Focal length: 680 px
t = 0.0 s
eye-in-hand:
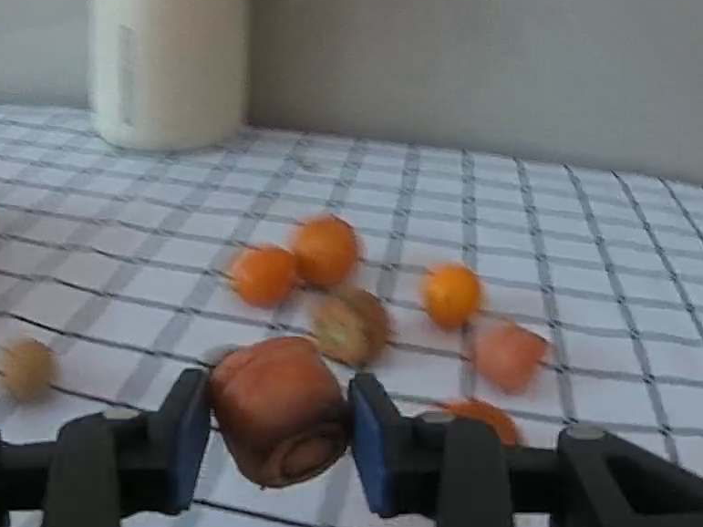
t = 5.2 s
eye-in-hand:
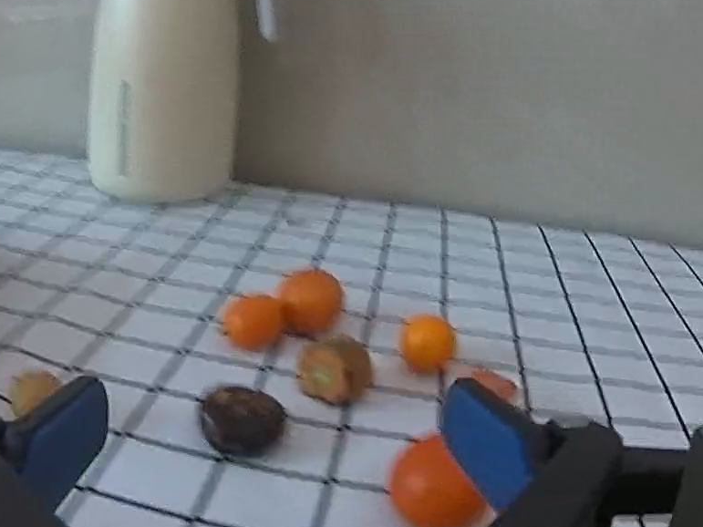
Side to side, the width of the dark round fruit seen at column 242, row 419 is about 38 mm.
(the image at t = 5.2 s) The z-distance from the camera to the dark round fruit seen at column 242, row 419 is 287 mm.
